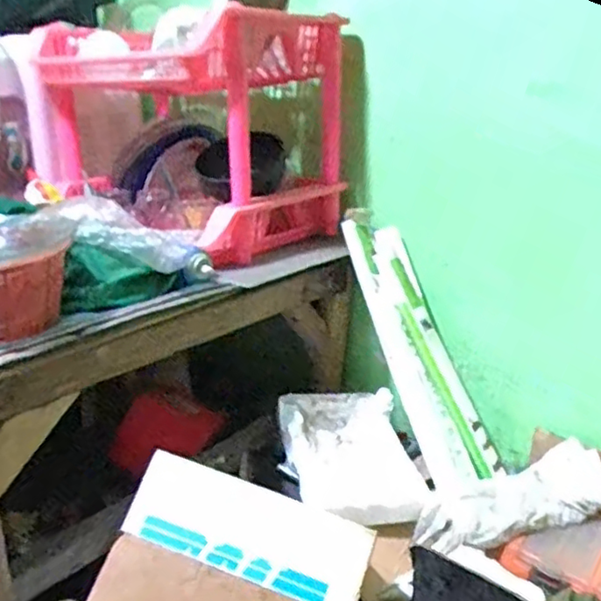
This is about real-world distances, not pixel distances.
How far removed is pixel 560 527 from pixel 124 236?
0.700 m

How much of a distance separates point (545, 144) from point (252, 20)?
1.481 feet

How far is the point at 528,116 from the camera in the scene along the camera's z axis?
938mm

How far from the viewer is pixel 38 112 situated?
3.509 ft

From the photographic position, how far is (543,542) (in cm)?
85.5

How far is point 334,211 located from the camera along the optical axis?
1.092 meters

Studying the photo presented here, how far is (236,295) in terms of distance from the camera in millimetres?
900

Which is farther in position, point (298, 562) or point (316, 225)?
point (316, 225)

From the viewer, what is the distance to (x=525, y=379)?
1014mm

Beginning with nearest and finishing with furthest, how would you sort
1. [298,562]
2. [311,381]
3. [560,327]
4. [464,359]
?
[298,562] < [560,327] < [464,359] < [311,381]

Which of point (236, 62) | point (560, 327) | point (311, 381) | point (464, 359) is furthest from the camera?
point (311, 381)

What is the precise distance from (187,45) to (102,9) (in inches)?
19.01

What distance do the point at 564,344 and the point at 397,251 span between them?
0.946 ft

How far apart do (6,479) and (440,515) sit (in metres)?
0.566

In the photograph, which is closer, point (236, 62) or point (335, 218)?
point (236, 62)

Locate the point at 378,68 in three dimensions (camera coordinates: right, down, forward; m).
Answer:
(0.123, -0.364, 1.011)

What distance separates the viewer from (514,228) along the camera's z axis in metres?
0.992

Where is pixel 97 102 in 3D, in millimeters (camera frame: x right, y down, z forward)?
(-364, -354, 1144)

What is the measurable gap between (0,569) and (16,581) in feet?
0.201

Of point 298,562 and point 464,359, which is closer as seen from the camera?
point 298,562

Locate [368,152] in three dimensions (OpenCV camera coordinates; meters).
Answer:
(0.113, -0.247, 1.070)

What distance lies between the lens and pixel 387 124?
3.367 ft

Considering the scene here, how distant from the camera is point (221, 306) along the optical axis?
2.918 ft
